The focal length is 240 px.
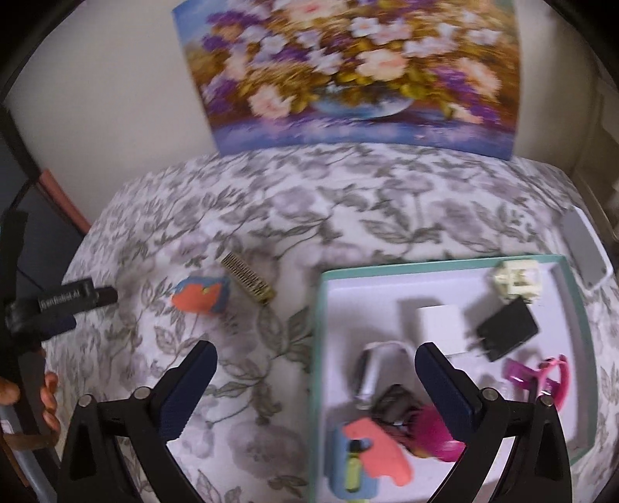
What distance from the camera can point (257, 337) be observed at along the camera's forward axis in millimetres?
221

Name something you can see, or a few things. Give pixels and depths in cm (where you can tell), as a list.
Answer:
- teal-rimmed tray (320,309): 19.5 cm
- black charger (506,329): 14.5 cm
- white charger (441,329): 16.2 cm
- flower painting (347,77): 27.5 cm
- pink watch (549,375)

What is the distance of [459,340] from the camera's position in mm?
155

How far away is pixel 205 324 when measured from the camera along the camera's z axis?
9.45 inches

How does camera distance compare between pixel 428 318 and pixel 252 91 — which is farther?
pixel 252 91

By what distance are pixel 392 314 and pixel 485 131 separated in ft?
1.147

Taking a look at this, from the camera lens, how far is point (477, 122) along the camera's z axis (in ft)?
0.851

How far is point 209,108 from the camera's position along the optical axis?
0.358m

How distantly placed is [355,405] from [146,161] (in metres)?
0.775

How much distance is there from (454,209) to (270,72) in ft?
1.172

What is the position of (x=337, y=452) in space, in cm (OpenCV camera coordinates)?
(1.7, 13.3, 13.9)

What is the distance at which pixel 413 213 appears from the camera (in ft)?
0.851

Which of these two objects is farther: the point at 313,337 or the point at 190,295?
the point at 190,295

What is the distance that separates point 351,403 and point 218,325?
157 millimetres

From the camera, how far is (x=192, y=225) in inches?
13.26

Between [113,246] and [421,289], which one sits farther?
[113,246]

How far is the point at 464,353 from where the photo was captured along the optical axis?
0.553ft

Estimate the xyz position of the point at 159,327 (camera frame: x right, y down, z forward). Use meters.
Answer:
(-0.196, 0.069, 0.251)
